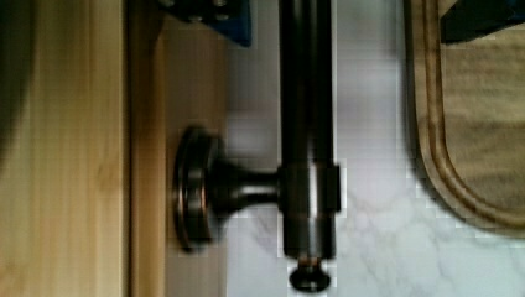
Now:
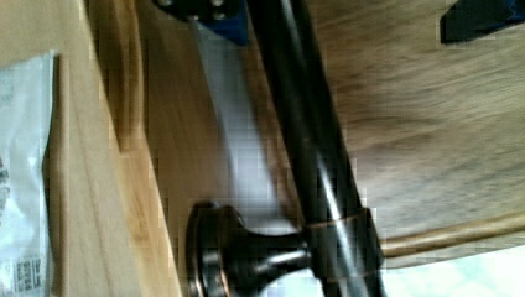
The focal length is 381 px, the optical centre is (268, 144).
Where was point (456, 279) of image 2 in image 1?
out of view
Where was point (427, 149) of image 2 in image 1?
out of view
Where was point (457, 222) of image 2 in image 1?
out of view
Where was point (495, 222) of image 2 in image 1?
out of view
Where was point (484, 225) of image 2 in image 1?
out of view
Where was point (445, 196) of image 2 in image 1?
out of view
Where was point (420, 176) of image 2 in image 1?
out of view
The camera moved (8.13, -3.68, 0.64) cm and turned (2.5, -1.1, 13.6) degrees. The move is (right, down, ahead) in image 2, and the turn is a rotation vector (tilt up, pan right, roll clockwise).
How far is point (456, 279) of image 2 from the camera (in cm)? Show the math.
Same point in image 1: out of view, so can't triangulate
Estimated depth: about 20.6 cm
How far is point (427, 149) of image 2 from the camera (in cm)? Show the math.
Same point in image 1: out of view, so can't triangulate
Estimated depth: about 19.6 cm
